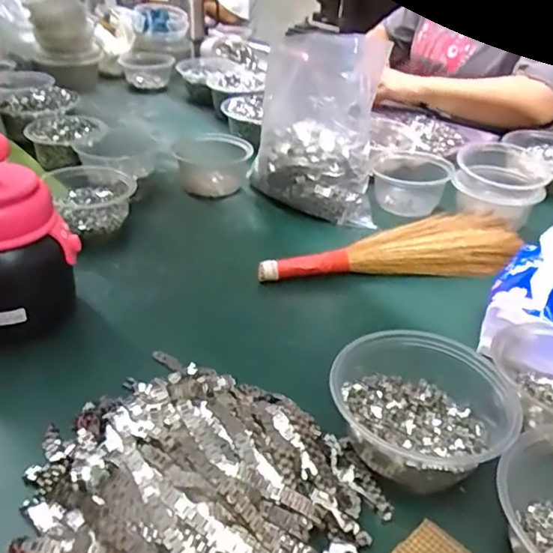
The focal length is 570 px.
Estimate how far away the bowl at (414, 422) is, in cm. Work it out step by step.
Endpoints: (335, 404), (521, 405)
Physical span ≈ 14.4 cm
Span in pixels = √((521 - 335)² + (405 - 404)²) = 186 px
Distance = focal length · physical span / span in pixels = 570 · 14.4 / 186 = 44.1 cm
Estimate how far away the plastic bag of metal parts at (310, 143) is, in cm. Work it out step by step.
Endpoints: (319, 33), (319, 218)
Physical span ≈ 24.3 cm
Span in pixels = 218 - 33 = 185 px
Distance = focal length · physical span / span in pixels = 570 · 24.3 / 185 = 74.9 cm
